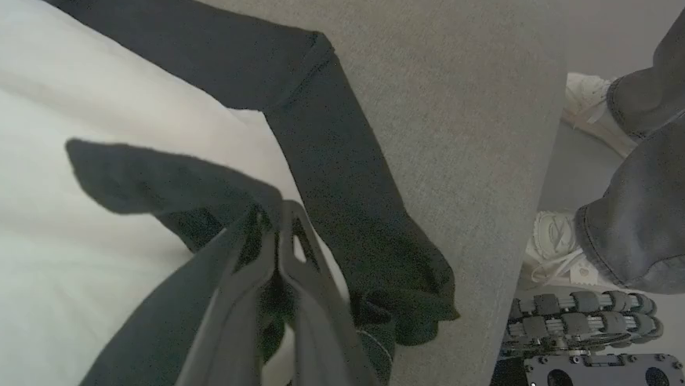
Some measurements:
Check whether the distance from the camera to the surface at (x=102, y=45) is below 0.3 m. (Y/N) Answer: Y.
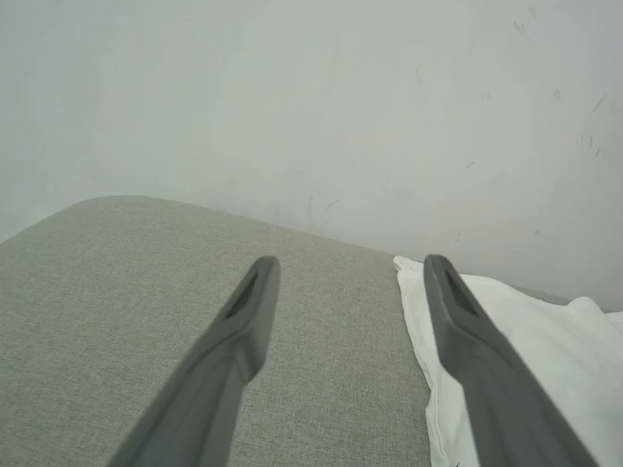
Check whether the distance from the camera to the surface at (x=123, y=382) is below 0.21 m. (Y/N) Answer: N.
